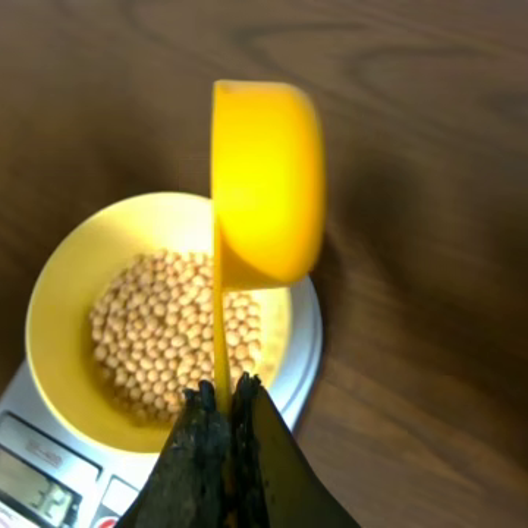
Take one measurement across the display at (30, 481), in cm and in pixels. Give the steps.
Real size ~ 1.8 cm
Edges: (19, 500), (38, 471)
Apparent size = sqrt((38 - 19)**2 + (500 - 471)**2) = 35 px
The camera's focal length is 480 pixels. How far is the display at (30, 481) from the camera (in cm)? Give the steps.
Depth = focal length * real size / apparent size = 480 * 1.8 / 35 = 24.7 cm
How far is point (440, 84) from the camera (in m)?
0.34
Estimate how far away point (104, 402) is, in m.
0.23
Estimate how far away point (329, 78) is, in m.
0.35
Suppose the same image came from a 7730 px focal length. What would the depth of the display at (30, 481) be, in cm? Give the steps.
Depth = focal length * real size / apparent size = 7730 * 1.8 / 35 = 397.5 cm
